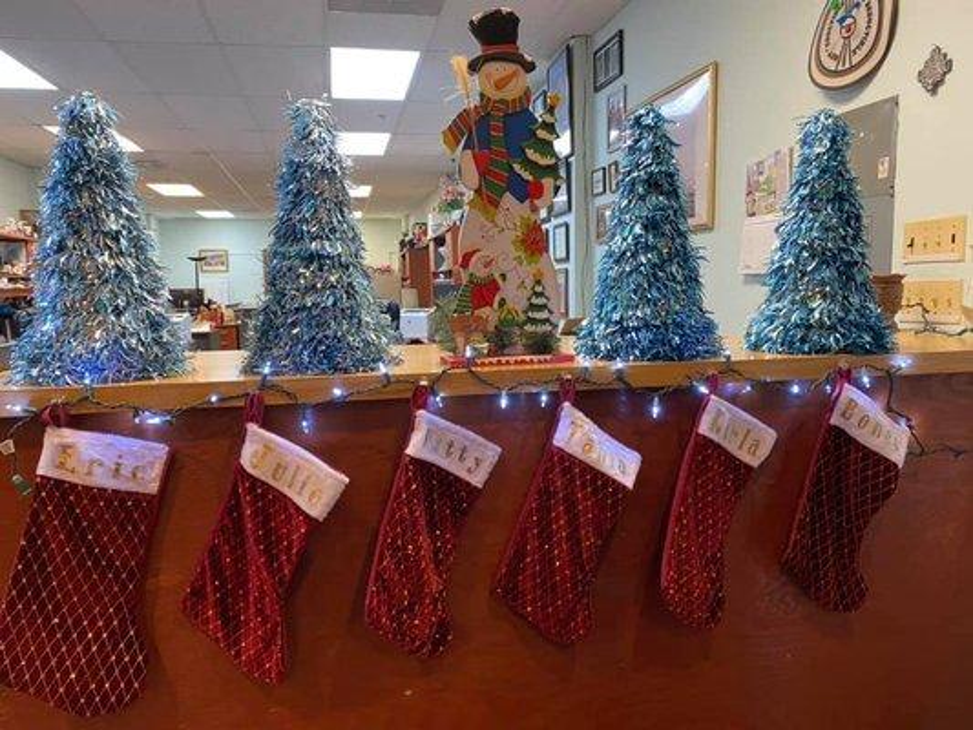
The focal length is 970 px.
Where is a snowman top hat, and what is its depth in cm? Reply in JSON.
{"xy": [499, 39], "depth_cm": 204.4}
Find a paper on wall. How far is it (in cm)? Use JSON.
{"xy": [758, 243], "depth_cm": 354.2}
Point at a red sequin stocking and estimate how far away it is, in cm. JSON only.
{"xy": [260, 548], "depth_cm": 185.1}
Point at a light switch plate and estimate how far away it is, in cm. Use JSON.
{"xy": [933, 302], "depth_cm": 264.7}
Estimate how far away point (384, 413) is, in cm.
196.7
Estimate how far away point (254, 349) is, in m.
1.959
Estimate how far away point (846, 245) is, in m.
2.126
